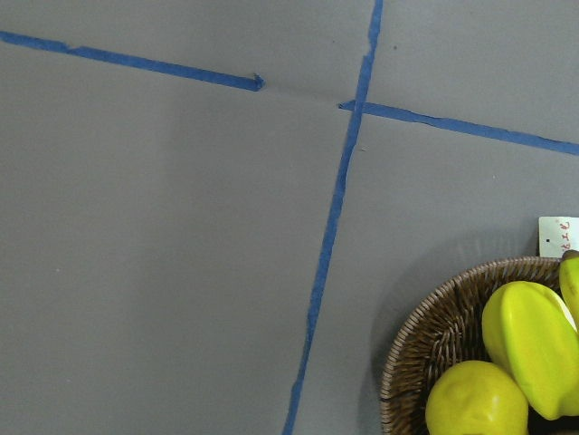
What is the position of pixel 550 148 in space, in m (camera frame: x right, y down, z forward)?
(0.228, -0.059, 0.365)

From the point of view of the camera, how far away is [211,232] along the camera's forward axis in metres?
0.373

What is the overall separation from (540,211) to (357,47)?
0.215 metres

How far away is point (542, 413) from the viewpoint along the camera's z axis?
11.35 inches

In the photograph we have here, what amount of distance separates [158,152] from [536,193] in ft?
1.101

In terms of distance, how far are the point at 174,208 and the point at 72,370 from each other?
171 millimetres

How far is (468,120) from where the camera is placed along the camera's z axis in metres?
0.367

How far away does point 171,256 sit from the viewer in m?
0.374

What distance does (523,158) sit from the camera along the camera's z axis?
366 millimetres

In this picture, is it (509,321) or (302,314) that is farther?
(302,314)

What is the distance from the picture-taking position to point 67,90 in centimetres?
37.7

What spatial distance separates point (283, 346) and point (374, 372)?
83 mm

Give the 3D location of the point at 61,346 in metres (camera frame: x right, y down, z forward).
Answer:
(-0.206, 0.117, 0.375)

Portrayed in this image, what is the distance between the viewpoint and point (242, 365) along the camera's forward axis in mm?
371

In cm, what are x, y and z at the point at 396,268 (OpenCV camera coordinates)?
(9.3, 4.6, 36.8)

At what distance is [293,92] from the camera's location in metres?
0.372

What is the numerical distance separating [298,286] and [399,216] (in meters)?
0.108

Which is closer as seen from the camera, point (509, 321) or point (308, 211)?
point (509, 321)

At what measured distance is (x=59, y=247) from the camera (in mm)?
376

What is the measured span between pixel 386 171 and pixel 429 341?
148 millimetres
